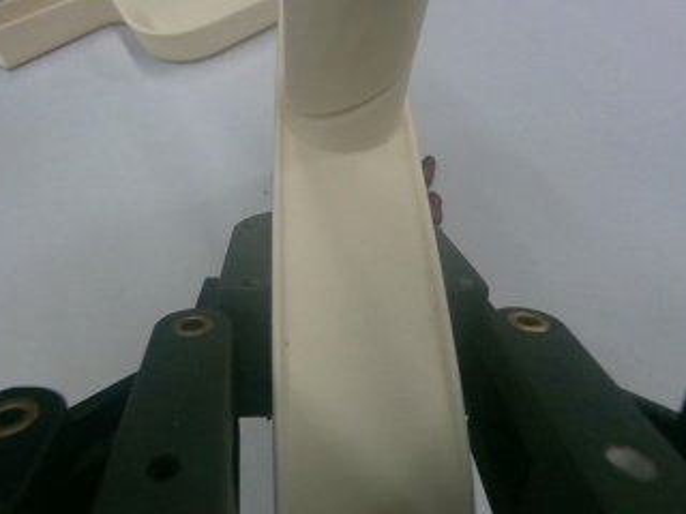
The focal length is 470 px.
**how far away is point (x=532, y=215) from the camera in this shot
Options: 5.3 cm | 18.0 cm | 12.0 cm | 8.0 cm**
18.0 cm

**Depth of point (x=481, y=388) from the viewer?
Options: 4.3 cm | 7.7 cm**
7.7 cm

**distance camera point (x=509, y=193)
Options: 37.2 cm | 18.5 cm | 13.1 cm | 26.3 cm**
18.5 cm

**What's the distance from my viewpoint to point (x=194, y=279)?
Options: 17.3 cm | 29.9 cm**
17.3 cm

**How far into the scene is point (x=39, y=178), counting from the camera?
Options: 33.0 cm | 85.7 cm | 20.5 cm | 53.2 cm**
20.5 cm

